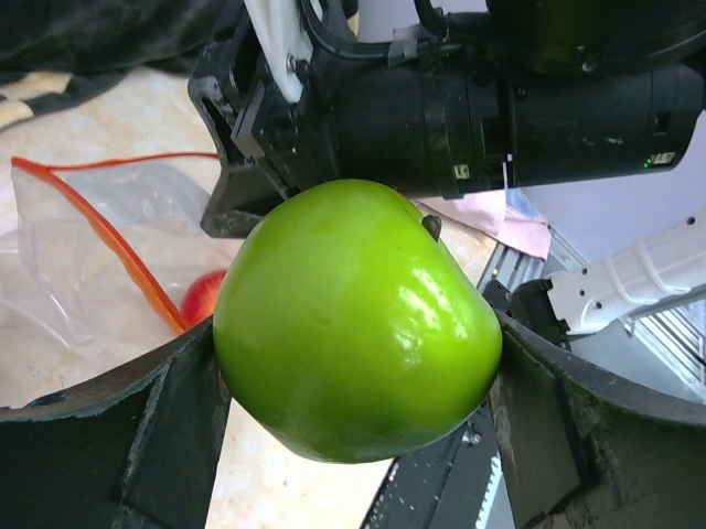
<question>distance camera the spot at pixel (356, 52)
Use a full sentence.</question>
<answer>The photo places the spot at pixel (356, 52) at a depth of 14.3 cm.</answer>
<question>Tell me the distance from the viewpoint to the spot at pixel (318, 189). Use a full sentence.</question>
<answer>From where the picture was taken, the spot at pixel (318, 189) is about 11.7 cm away.</answer>
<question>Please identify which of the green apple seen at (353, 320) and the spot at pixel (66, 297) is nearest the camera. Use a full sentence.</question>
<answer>Of the two, the green apple seen at (353, 320) and the spot at pixel (66, 297), the one nearest the camera is the green apple seen at (353, 320).</answer>
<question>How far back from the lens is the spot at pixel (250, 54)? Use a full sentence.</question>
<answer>The range from the camera to the spot at pixel (250, 54) is 13.4 cm.</answer>
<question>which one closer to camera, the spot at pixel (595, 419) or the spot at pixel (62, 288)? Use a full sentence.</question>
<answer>When the spot at pixel (595, 419) and the spot at pixel (62, 288) are compared by distance to the camera, the closer is the spot at pixel (595, 419).</answer>
